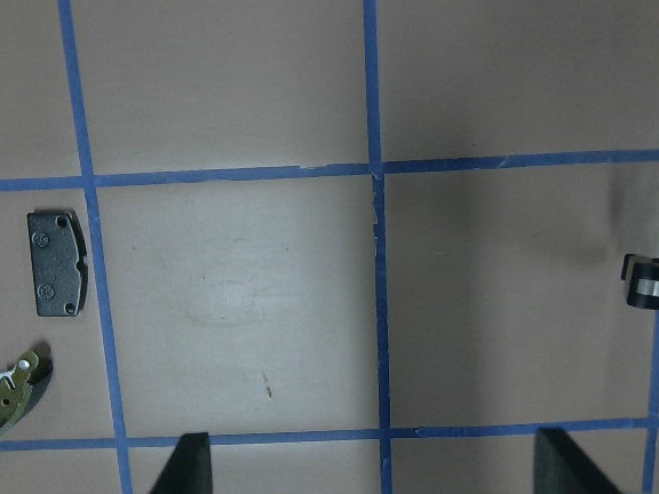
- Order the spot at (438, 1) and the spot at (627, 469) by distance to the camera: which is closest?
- The spot at (438, 1), I think.
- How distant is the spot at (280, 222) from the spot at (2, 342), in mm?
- Estimated: 271 mm.
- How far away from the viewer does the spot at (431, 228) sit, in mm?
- Roughly 447 mm.
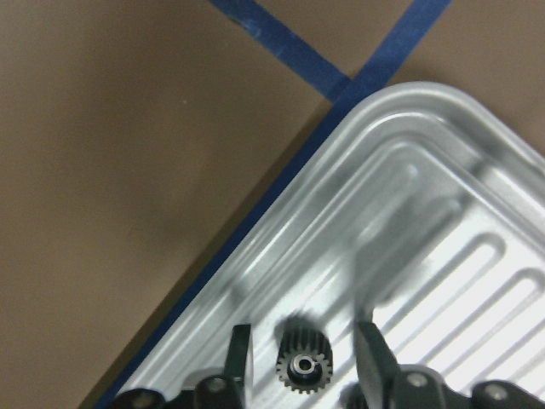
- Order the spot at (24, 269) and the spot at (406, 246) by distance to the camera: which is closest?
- The spot at (406, 246), I think.
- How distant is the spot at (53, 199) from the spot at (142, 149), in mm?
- Estimated: 45 mm.
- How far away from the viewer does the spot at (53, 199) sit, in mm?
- Roughly 161 mm.
